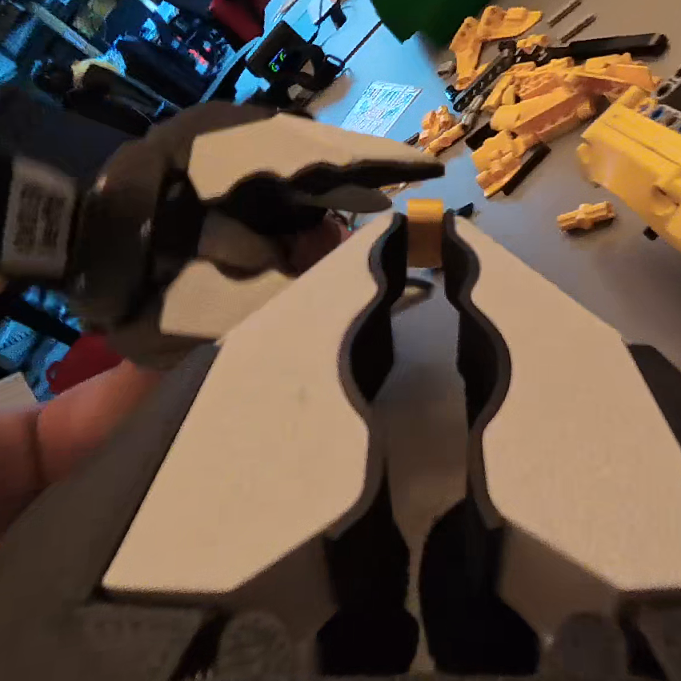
Q: which is nearer, the grey table seen at (666, 308) or the spot at pixel (585, 502)
Options: the spot at pixel (585, 502) | the grey table seen at (666, 308)
A: the spot at pixel (585, 502)
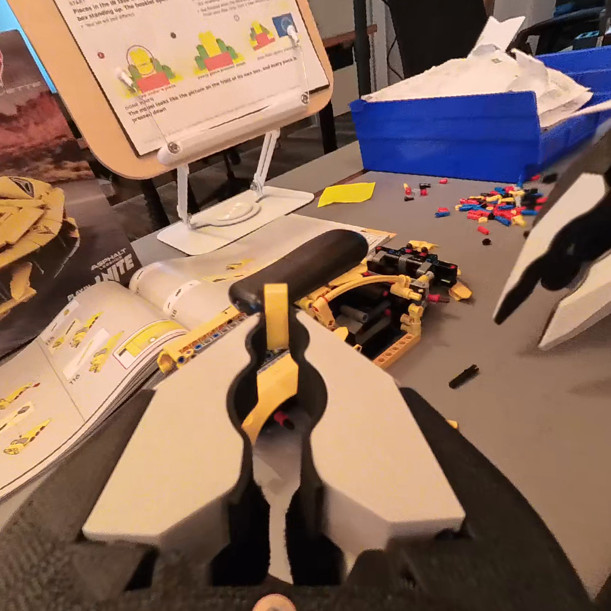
Q: which is nearer, the bench seen at (521, 439) or the spot at pixel (46, 371)
Options: the spot at pixel (46, 371) | the bench seen at (521, 439)
A: the bench seen at (521, 439)
